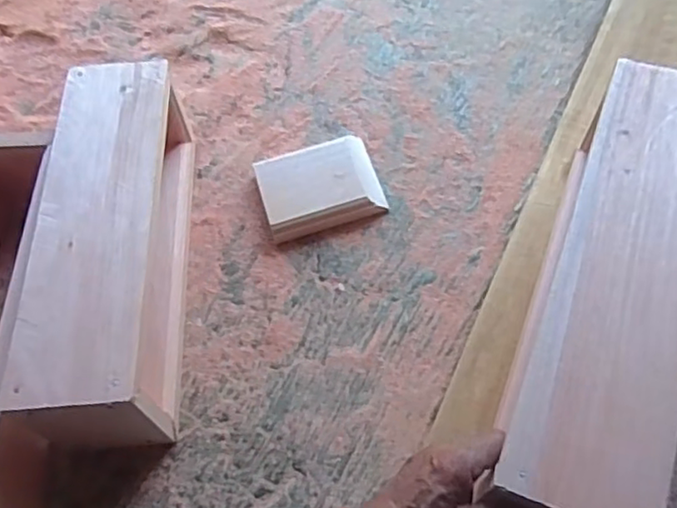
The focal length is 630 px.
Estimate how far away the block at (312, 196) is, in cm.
76.4
